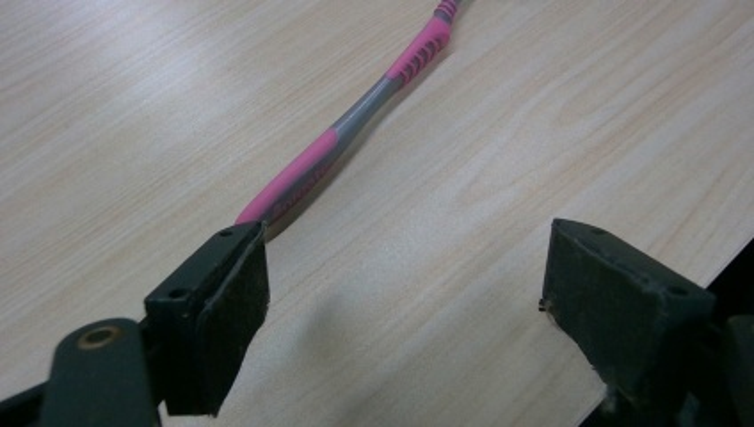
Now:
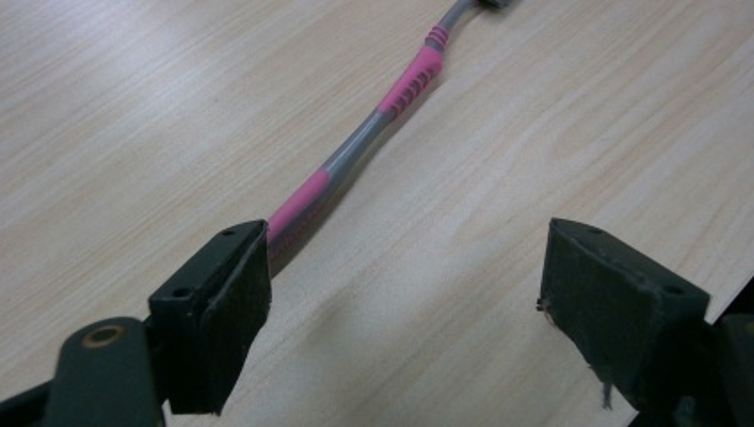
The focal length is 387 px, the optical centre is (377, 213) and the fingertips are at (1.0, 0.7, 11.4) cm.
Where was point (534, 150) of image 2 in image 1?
[539, 117]
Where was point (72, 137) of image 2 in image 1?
[87, 103]
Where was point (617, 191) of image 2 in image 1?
[621, 156]
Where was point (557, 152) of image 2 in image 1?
[562, 118]
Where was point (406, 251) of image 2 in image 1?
[410, 210]
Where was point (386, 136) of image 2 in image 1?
[393, 103]
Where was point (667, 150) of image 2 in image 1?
[671, 118]
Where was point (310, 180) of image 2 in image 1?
[318, 140]
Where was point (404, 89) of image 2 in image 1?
[412, 57]
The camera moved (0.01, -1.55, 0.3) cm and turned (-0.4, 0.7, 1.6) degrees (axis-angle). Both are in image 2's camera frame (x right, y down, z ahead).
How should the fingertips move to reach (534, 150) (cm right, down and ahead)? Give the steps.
Match in image 1: (539, 117)
Lens distortion: small
Without the rotation = (539, 117) rotated by (0.4, -0.7, -1.6) degrees = (531, 110)
Shift in y = 110 - 150 = -40 px
Pixels from centre = 110 - 213 = -103 px
Depth = (focal length · move down - pixels from centre · move ahead) / shift = (387 · (-1.55) - (-103) · 0.3) / (-40) = (-599.85 - (-30.9)) / (-40) = -568.95 / (-40) = 14.2 cm
Right of the camera = (x - centre x) · depth / focal length = (534 - 377) · 14.2 / 387 = 5.8 cm
Down from the camera = (y - centre y) · depth / focal length = (150 - 213) · 14.2 / 387 = -2.3 cm
From the fingertips = (right, down, depth) - fingertips = (5.8, -2.3, 14.2) - (1.0, 0.7, 11.4) = (4.8, -3.0, 2.8) cm
Between the fingers? no
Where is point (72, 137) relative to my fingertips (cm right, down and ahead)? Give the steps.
Match in image 1: (87, 103)
Lens distortion: small
Without the rotation = (87, 103) rotated by (0.4, -0.7, -1.6) degrees = (76, 107)
Shift in y = 107 - 137 = -30 px
Pixels from centre = 107 - 213 = -106 px
Depth = (focal length · move down - pixels from centre · move ahead) / shift = (387 · (-1.55) - (-106) · 0.3) / (-30) = (-599.85 - (-31.8)) / (-30) = -568.05 / (-30) = 18.9 cm
Right of the camera ≈ -15.1 cm
Down from the camera ≈ -3.8 cm
From the fingertips = (right, down, depth) - fingertips = (-15.1, -3.8, 18.9) - (1.0, 0.7, 11.4) = (-16.1, -4.5, 7.5) cm
Between the fingers? no
